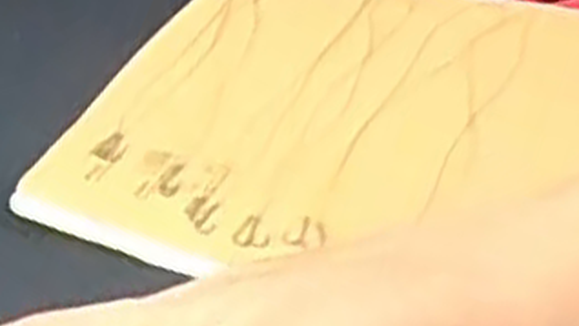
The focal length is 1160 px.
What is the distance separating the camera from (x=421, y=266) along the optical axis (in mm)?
228

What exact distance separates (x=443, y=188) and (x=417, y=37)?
0.256ft

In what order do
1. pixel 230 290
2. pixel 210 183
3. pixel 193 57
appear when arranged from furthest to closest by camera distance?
pixel 193 57, pixel 210 183, pixel 230 290

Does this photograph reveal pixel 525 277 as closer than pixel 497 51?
Yes

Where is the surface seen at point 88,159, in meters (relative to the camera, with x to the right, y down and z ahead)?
(-0.080, -0.002, 0.470)

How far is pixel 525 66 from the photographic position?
47.6 cm

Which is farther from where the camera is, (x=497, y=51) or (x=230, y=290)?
(x=497, y=51)

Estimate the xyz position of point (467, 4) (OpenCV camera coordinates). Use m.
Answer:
(0.079, -0.070, 0.509)

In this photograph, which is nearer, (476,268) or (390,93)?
(476,268)

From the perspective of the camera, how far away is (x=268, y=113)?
0.49m

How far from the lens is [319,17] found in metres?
0.52

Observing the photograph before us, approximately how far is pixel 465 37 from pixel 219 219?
13.4cm

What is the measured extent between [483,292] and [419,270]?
1.4cm

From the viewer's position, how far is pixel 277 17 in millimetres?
521

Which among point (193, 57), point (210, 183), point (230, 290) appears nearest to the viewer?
point (230, 290)

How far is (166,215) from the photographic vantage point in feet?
1.44

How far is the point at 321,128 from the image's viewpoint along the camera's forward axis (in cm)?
49.0

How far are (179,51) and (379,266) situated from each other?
0.30 m

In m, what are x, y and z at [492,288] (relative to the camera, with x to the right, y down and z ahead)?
(0.039, 0.024, 0.222)

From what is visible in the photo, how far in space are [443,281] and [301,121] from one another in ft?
0.89

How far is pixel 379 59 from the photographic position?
0.49 meters

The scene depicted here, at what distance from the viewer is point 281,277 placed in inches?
8.85

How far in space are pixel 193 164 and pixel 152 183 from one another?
0.02 m
